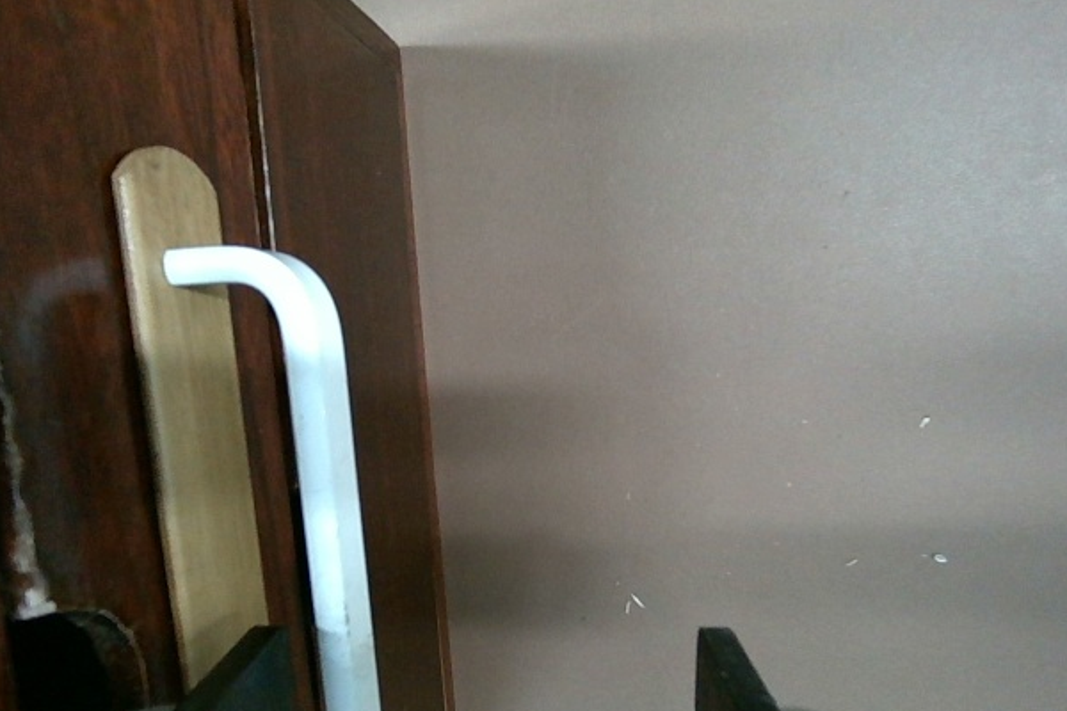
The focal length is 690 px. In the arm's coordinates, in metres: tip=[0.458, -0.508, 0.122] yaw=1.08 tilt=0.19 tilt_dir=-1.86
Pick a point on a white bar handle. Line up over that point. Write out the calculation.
White bar handle: pixel (328, 505)
Spot straight below the gripper: (570, 511)
Offset right in the picture: about -0.027 m
Offset up in the picture: about 0.046 m
Picture right, in the arm's axes = (cos(yaw), sin(yaw)) = (cos(1.08), sin(1.08)) = (0.471, 0.882)
Picture up, in the arm's axes = (-sin(yaw), cos(yaw)) = (-0.882, 0.471)
Move = offset right * picture right + offset up * picture up = -0.027 * (0.471, 0.882) + 0.046 * (-0.882, 0.471) = (-0.053, -0.002) m
Goal = tip + move = (0.458, -0.508) + (-0.053, -0.002) = (0.405, -0.510) m
Distance to move = sqrt((-0.053)^2 + (-0.002)^2) = 0.053 m
Lined up already (within 0.02 m)? 0.053 >= 0.02, so no
